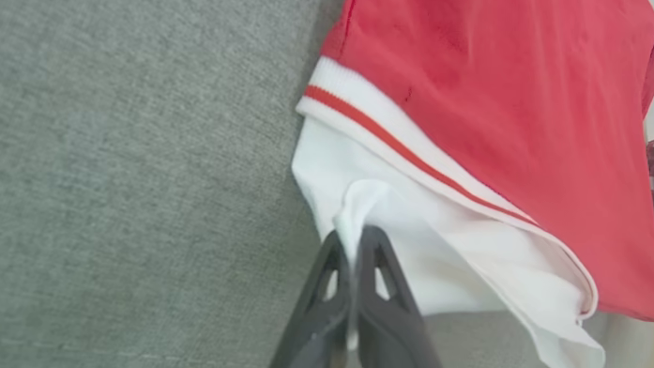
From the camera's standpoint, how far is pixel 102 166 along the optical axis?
111mm

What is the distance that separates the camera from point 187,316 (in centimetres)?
12.7

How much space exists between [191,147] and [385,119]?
6.2 centimetres

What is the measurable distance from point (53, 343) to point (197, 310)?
0.119 feet

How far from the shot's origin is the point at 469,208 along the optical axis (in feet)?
0.548

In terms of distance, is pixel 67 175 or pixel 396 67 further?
pixel 396 67

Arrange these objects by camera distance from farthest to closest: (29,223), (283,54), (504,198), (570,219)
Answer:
1. (570,219)
2. (504,198)
3. (283,54)
4. (29,223)

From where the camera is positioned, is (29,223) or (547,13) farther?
(547,13)

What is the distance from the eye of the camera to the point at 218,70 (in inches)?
5.16

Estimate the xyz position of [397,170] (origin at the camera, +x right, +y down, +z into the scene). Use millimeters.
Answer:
(23, -5, 151)

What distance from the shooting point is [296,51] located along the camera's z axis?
0.150m

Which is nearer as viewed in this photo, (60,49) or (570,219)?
(60,49)

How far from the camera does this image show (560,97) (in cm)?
22.1

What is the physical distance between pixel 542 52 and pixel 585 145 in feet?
0.232

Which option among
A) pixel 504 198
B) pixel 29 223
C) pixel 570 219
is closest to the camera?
pixel 29 223

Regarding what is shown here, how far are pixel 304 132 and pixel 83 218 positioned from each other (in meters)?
0.067

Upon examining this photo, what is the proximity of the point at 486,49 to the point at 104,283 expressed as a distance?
6.24 inches

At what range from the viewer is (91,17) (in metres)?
0.110

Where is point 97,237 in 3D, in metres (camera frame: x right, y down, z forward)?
(-0.055, 0.013, 0.110)

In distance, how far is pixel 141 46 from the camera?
0.385 ft

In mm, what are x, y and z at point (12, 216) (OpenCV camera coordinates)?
(-67, 7, 99)

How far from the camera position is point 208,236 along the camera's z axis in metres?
0.130

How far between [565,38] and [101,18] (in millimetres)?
217
